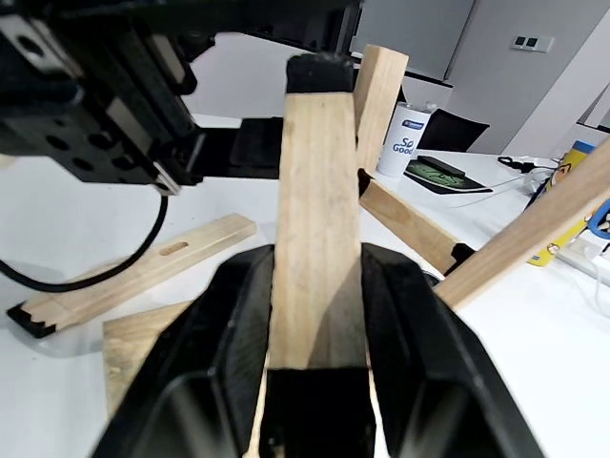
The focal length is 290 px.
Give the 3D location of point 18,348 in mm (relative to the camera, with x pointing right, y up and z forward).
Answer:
(-215, -79, 210)

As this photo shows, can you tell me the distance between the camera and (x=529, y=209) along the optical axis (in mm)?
150

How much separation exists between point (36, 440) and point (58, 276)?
0.152 metres

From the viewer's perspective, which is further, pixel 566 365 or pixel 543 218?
pixel 566 365

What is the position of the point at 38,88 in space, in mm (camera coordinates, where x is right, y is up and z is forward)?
(-77, 43, 81)

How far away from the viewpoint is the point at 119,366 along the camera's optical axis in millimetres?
194

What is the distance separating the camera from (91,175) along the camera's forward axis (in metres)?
0.103

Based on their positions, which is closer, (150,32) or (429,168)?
(150,32)

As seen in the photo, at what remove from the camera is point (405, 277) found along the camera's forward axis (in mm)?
70

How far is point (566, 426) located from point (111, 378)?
1.234ft

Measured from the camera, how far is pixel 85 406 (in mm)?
192

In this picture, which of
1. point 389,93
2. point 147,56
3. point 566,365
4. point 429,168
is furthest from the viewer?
point 429,168

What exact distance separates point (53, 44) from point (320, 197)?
0.271ft

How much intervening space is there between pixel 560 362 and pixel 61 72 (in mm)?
469

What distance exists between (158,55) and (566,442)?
15.42 inches

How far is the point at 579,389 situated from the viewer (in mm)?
298

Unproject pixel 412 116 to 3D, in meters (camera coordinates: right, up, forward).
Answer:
(0.235, 0.289, 0.672)

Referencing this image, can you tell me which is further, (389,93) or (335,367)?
(389,93)

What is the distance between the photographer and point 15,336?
0.711ft

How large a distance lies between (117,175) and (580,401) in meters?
0.427

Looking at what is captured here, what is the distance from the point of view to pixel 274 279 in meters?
0.089

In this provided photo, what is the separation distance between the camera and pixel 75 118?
8.2 cm

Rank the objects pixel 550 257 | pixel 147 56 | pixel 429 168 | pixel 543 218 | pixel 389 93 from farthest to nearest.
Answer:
pixel 429 168
pixel 550 257
pixel 389 93
pixel 543 218
pixel 147 56
